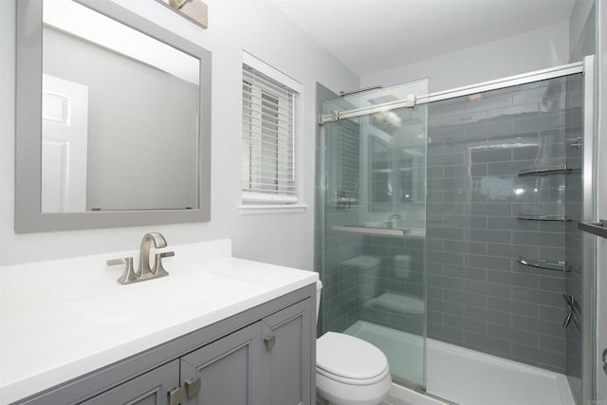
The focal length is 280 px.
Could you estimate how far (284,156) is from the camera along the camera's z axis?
2.03 metres

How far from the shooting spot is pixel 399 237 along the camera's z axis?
2.04 m

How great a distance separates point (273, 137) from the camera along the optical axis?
1.92 metres

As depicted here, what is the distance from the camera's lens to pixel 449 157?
2.47 metres

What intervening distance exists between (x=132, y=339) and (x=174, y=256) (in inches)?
26.1

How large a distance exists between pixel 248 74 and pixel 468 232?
2.12 metres

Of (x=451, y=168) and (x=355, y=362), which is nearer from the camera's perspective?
(x=355, y=362)

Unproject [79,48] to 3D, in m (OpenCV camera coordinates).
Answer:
(-0.81, -0.55, 1.02)

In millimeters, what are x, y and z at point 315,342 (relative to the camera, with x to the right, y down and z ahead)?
(51, 600, 1209)

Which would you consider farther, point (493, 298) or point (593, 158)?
point (493, 298)

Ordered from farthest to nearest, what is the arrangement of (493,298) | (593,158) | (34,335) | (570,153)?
1. (493,298)
2. (570,153)
3. (593,158)
4. (34,335)

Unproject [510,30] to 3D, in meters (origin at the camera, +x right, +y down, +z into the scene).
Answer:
(1.58, -1.31, 2.16)

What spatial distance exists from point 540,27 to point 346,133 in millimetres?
1627

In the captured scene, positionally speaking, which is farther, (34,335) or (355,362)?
(355,362)

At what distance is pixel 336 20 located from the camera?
2000 millimetres

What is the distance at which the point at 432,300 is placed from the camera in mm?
2518

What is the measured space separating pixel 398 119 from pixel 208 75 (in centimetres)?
127

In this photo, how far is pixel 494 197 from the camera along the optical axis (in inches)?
90.1

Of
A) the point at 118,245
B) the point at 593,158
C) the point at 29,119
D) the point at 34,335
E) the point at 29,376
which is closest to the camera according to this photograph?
the point at 29,376

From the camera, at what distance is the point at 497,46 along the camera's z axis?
7.60 feet

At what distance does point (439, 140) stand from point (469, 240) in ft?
2.94

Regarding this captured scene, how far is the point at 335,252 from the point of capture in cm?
234

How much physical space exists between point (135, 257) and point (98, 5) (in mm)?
957
